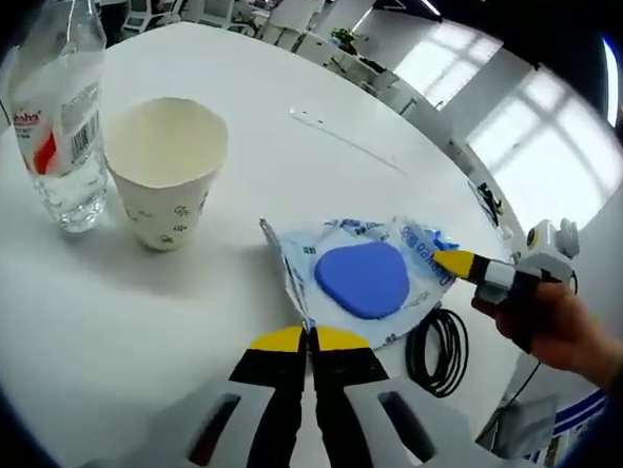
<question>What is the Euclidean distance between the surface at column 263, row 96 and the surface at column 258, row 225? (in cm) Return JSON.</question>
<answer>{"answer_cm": 26.2}</answer>
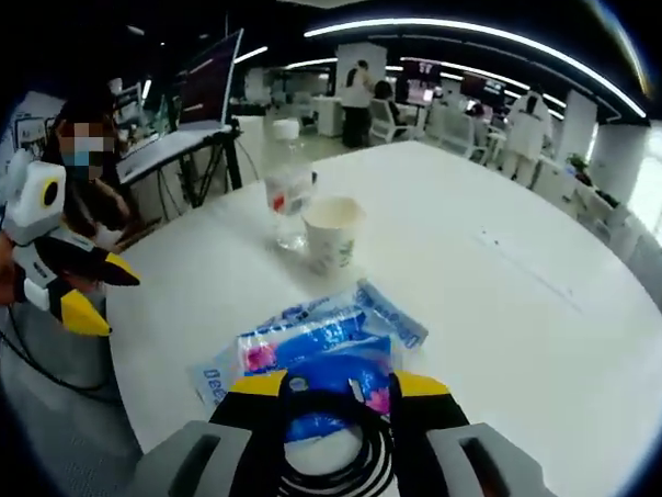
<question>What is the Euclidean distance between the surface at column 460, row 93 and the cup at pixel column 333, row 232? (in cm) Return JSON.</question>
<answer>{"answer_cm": 342.5}</answer>
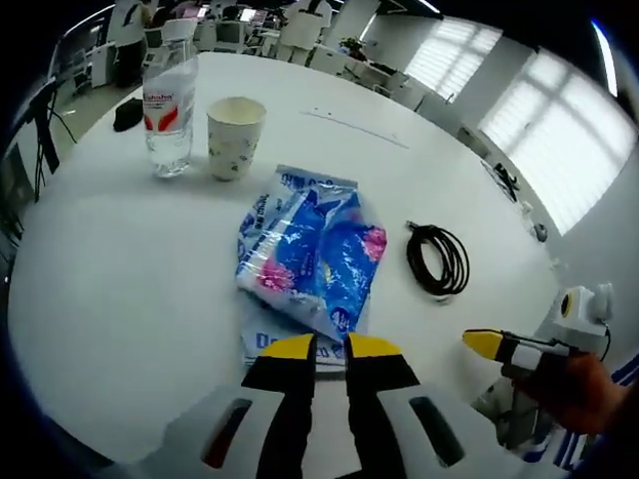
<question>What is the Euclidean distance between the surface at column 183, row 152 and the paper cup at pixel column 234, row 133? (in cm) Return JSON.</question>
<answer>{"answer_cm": 7.3}</answer>
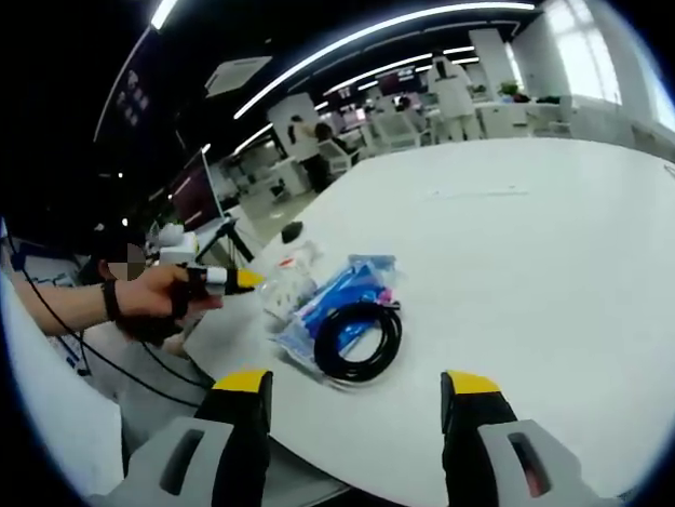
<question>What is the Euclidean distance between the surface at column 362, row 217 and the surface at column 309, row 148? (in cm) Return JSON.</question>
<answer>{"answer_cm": 292.5}</answer>
